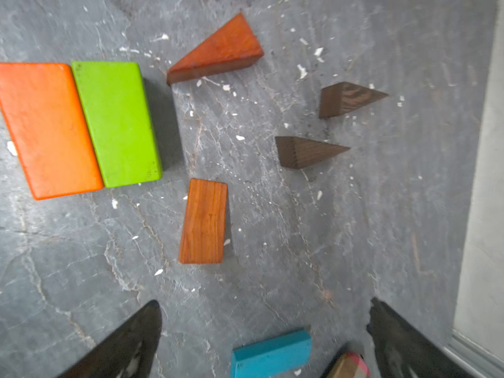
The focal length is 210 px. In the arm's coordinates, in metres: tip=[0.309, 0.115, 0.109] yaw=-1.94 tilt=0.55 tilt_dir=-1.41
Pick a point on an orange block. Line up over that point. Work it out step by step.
Orange block: pixel (204, 220)
Spot straight below the gripper: (224, 241)
Offset right in the image ≈ -0.014 m
Offset up in the image ≈ 0.016 m
Image right, in the arm's axes = (cos(yaw), sin(yaw)) = (cos(-1.94), sin(-1.94)) = (-0.361, -0.933)
Image up, in the arm's axes = (-sin(yaw), cos(yaw)) = (0.933, -0.361)
Move = offset right × image right + offset up × image up = -0.014 × (-0.361, -0.933) + 0.016 × (0.933, -0.361) = (0.020, 0.007) m
Goal = tip + move = (0.309, 0.115) + (0.020, 0.007) = (0.329, 0.122) m
Distance to move = √(0.020² + 0.007²) = 0.021 m
Already lined up (within 0.02 m)? 0.021 ≥ 0.02, so no
